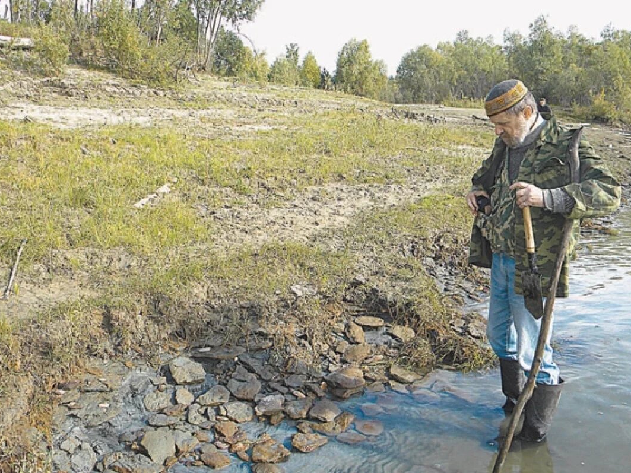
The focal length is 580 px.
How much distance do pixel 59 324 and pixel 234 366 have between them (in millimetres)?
1476

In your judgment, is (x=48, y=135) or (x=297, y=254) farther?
(x=48, y=135)

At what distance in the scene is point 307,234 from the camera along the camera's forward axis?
7403 millimetres

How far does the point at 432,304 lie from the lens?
579 cm

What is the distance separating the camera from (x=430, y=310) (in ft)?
18.6

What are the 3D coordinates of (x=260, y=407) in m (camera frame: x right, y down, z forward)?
(-0.41, 1.29, 4.34)

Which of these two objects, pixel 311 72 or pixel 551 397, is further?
pixel 311 72

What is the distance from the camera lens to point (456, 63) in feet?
186

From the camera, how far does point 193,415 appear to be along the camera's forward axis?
419cm

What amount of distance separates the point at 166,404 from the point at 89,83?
11.7 metres

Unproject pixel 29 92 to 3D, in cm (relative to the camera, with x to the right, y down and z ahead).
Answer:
(-608, -307, 1229)

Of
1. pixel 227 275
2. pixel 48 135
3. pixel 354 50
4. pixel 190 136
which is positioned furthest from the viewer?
pixel 354 50

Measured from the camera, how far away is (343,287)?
6029mm

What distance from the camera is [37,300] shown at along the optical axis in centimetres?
515

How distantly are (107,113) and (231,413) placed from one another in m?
9.50

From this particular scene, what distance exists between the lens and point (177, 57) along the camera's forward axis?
58.3 ft

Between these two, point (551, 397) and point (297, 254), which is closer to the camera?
point (551, 397)

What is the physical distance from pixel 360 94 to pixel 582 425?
4316 cm

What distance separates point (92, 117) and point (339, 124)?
6.45 meters

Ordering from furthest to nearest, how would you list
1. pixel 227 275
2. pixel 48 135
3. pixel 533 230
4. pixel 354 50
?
1. pixel 354 50
2. pixel 48 135
3. pixel 227 275
4. pixel 533 230

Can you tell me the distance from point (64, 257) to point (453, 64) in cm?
5546

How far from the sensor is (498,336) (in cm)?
394

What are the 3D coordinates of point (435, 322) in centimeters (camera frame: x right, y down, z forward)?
(115, 82, 551)
